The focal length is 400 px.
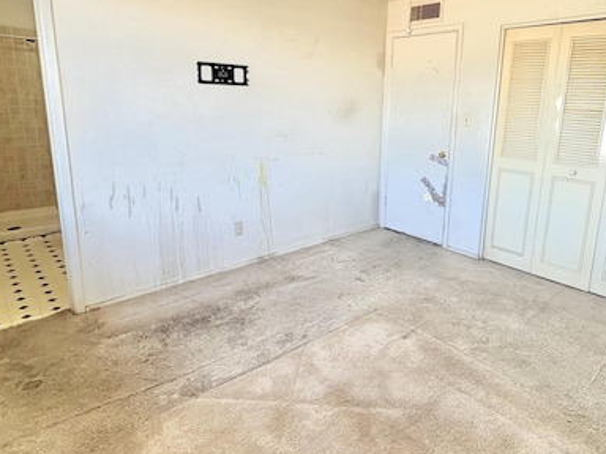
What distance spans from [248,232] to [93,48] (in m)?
1.68

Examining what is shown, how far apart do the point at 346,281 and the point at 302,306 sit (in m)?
0.48

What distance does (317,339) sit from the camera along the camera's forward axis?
2.44 m

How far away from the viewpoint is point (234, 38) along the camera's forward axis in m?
2.99

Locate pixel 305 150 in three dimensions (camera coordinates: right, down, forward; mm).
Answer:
(45, -705, 3624)

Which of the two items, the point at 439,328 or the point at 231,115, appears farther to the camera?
the point at 231,115

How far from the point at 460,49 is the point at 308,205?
1.95 m

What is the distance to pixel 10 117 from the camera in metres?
4.27

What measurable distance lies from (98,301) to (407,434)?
7.03ft

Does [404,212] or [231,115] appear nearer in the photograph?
[231,115]

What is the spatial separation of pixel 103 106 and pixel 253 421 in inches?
79.6

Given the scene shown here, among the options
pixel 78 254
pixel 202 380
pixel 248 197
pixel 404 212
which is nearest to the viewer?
pixel 202 380

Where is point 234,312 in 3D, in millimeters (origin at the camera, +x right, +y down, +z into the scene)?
(-413, 535, 2799)

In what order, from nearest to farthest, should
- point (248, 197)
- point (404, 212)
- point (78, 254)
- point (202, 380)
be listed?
point (202, 380)
point (78, 254)
point (248, 197)
point (404, 212)

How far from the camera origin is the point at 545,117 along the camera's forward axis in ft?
9.25

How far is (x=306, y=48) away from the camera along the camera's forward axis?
3352mm

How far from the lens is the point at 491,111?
123 inches

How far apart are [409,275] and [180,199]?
1.83 meters

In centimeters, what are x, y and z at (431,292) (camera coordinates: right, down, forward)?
(96, 47, 292)

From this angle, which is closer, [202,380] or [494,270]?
[202,380]

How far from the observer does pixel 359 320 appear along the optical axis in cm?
262

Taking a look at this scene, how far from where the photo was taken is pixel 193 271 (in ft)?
10.8

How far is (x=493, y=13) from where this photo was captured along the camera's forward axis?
2924mm
